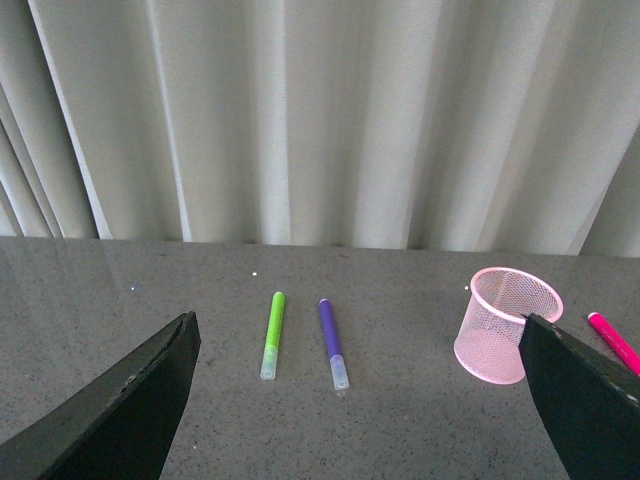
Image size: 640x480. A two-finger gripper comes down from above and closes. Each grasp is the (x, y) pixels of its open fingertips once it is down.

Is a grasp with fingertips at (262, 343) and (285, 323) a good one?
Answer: No

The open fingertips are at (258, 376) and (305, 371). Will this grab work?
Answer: No

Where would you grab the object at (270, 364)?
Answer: [[259, 333], [289, 334]]

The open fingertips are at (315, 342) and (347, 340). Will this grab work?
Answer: Yes

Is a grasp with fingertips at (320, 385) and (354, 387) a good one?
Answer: No

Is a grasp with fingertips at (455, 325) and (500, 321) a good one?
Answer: Yes

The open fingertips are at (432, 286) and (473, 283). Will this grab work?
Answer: No

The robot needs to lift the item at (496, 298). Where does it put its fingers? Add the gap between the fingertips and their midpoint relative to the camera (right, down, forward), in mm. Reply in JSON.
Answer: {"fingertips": [[527, 326], [565, 326]], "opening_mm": 41, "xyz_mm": [235, 83, 409]}

